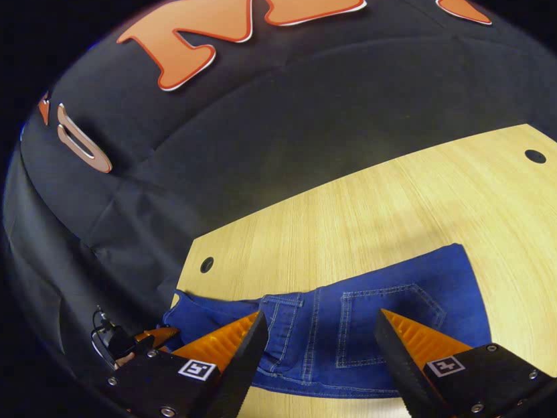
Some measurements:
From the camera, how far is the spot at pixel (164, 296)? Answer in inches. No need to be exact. The spot at pixel (164, 296) sits about 27 inches away.
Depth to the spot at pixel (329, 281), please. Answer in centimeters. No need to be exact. About 31 centimeters from the camera.
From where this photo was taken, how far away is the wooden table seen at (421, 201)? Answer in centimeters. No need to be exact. It's roughly 31 centimeters from the lens.
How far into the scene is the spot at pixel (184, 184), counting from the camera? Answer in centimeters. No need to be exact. It's 51 centimeters away.
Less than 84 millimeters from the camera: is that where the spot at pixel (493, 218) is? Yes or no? No.
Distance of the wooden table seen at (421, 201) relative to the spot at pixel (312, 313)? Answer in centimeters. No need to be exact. Estimated: 27 centimeters.
